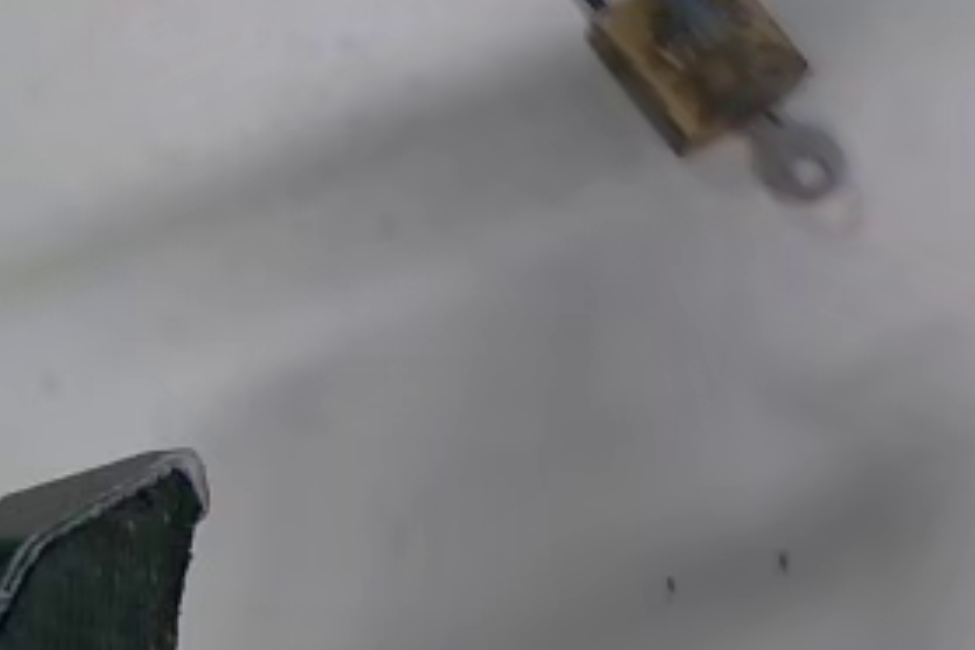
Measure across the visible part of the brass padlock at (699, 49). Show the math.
True size ~ 2.2 cm
Edges: (635, 98), (760, 4)
Size in the image = sqrt((760 - 635)**2 + (98 - 4)**2) = 156 px
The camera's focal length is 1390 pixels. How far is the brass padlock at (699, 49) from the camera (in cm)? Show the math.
Depth = focal length * true size / size in the image = 1390 * 2.2 / 156 = 19.6 cm
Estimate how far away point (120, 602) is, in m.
0.086
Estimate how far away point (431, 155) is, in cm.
19.1
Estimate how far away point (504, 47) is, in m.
0.198
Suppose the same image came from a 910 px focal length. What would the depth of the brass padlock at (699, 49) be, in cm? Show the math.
Depth = focal length * true size / size in the image = 910 * 2.2 / 156 = 12.8 cm
